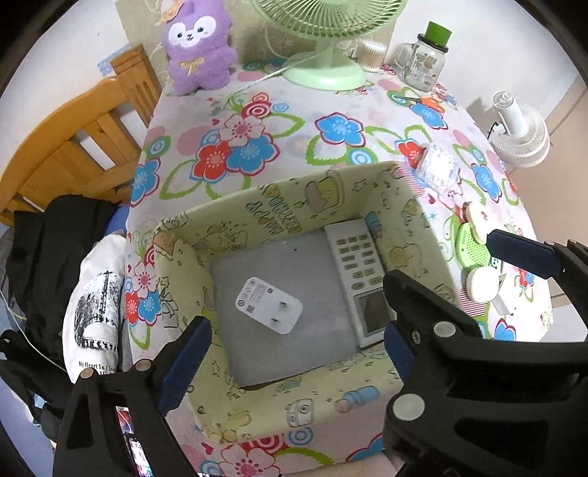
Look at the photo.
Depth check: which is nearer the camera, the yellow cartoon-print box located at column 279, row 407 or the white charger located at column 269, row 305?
The yellow cartoon-print box
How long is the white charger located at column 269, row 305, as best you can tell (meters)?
About 0.047 m
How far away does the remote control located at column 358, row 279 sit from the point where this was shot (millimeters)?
About 203 mm
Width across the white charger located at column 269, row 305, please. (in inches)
About 1.1 in
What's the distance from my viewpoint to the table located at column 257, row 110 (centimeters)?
About 30.6 cm
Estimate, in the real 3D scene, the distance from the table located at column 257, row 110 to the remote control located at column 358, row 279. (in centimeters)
About 30.3 cm
